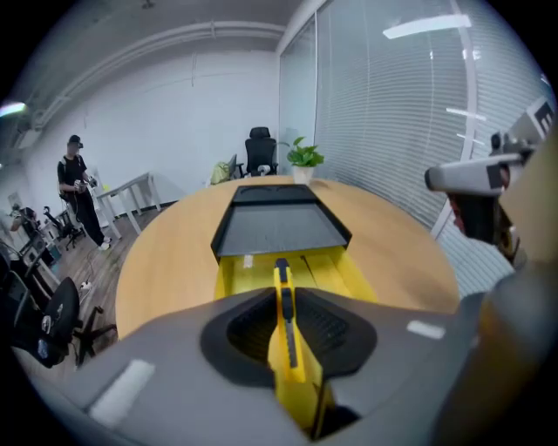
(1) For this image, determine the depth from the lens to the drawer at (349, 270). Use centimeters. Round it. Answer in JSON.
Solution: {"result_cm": 19}
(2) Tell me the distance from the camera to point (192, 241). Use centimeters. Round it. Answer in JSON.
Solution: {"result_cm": 28}
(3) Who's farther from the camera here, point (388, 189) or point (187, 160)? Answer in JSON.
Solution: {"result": "point (187, 160)"}
